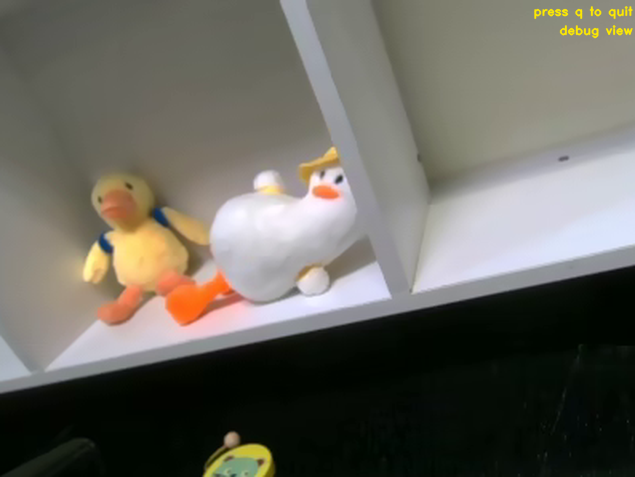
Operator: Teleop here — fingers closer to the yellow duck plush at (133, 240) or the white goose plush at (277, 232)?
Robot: The white goose plush.
